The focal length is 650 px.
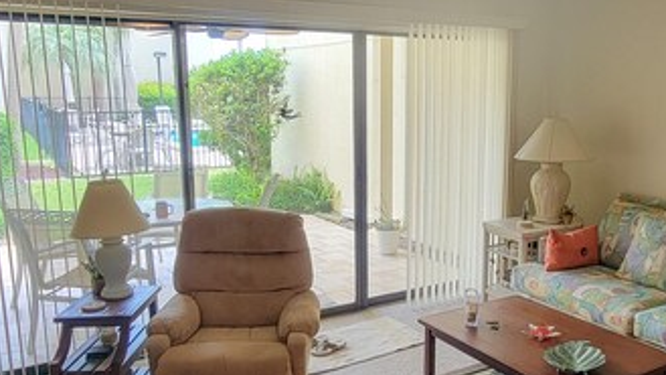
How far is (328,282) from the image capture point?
4900mm

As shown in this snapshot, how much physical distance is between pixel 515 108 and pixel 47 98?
3073 millimetres

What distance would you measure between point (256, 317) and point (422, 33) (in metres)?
2.21

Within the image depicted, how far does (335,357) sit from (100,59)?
6.65ft

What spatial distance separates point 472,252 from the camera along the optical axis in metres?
4.83

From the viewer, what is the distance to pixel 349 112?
463cm

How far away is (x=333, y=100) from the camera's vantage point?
4.76 meters

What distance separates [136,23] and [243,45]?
74cm

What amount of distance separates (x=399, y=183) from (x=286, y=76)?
3.87ft

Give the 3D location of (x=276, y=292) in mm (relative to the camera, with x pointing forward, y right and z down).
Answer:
(3415, -281, 551)

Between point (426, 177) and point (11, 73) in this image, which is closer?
point (11, 73)

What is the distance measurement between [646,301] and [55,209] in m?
3.12

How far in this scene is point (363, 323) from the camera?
436 cm

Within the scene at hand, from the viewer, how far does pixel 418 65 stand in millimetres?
4421

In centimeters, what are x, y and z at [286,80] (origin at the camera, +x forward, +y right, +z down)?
(470, -30, -74)

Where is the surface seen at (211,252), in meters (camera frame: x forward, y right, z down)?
(3.47, -0.61, 0.34)

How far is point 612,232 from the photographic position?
13.1 ft

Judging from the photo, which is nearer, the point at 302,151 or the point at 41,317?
the point at 41,317

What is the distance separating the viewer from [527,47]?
15.8ft

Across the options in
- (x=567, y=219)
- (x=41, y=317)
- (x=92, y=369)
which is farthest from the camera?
(x=567, y=219)

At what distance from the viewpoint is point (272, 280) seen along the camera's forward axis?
342 cm

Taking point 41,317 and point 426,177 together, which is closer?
point 41,317

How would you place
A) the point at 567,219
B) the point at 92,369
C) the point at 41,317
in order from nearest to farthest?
the point at 92,369 → the point at 41,317 → the point at 567,219
